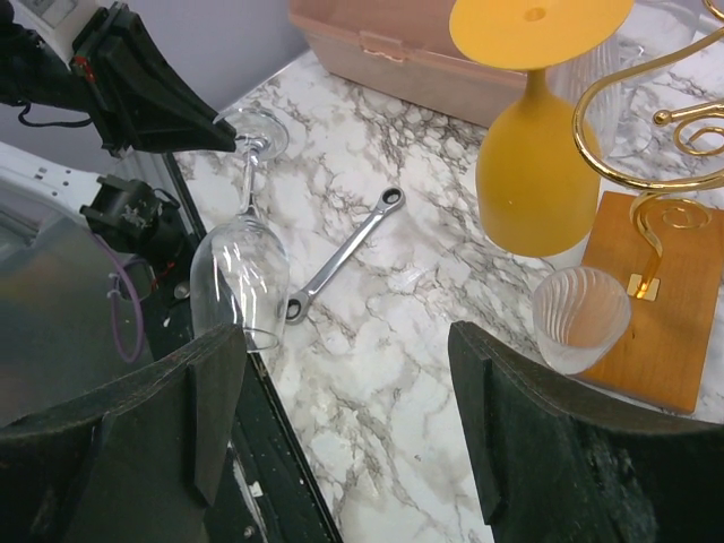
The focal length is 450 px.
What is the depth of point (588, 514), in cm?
6.1
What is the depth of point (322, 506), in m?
0.46
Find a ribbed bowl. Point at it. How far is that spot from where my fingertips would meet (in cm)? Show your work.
Where the fingertips would meet: at (346, 332), depth ≈ 14.9 cm
Ribbed bowl: at (582, 306), depth ≈ 28.4 cm
Ahead = object depth - fingertip depth = 28.4 - 14.9 = 13.5 cm
Right of the fingertips ≈ 14.6 cm
Down from the fingertips ≈ 0.1 cm
Total distance = sqrt(ahead^2 + right^2 + down^2) = sqrt(13.5^2 + 14.6^2 + 0.1^2) = 19.9 cm
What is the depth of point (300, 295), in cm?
57.3
